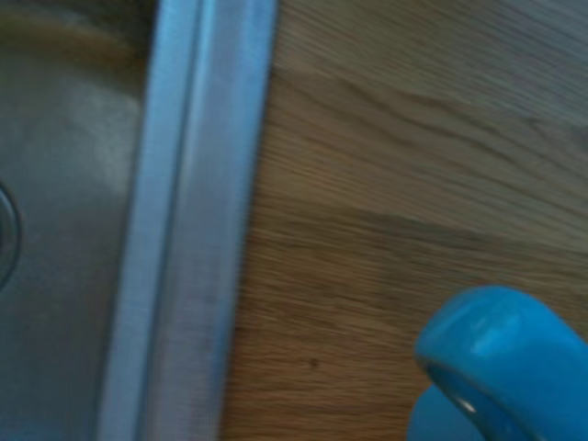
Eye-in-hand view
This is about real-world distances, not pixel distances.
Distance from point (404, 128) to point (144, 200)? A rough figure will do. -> Estimated: 10 centimetres.
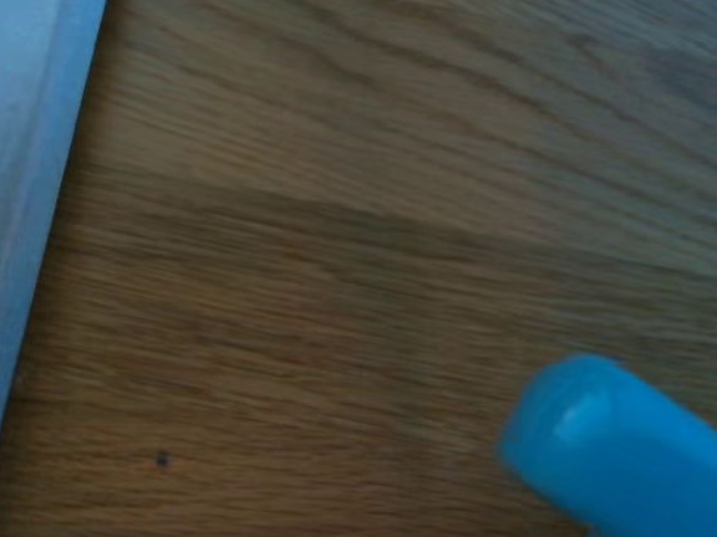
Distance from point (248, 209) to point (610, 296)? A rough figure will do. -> Estimated: 8 centimetres.
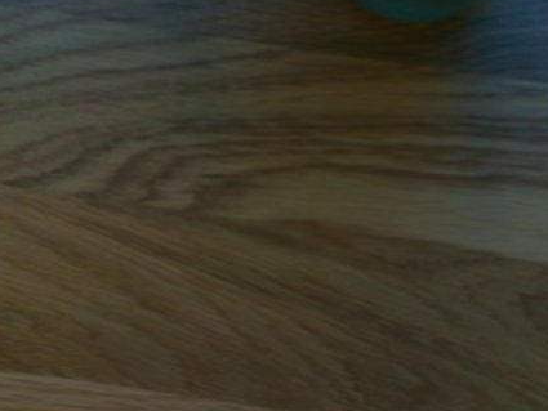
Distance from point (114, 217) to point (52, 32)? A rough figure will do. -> Estimated: 5 centimetres.
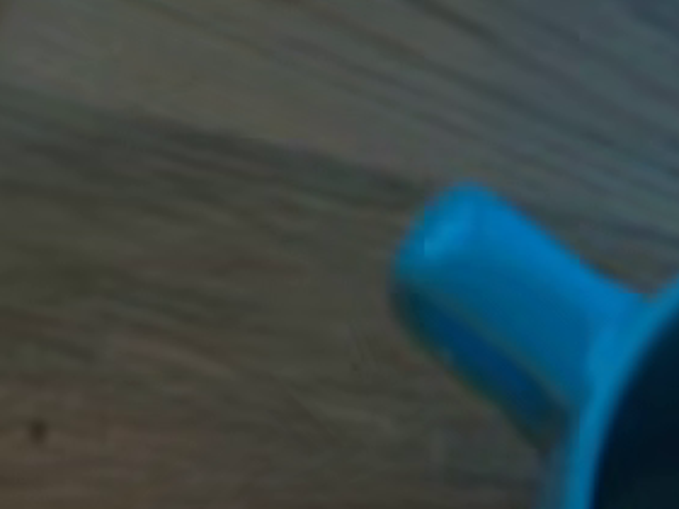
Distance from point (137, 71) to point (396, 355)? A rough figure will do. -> Estimated: 7 centimetres.
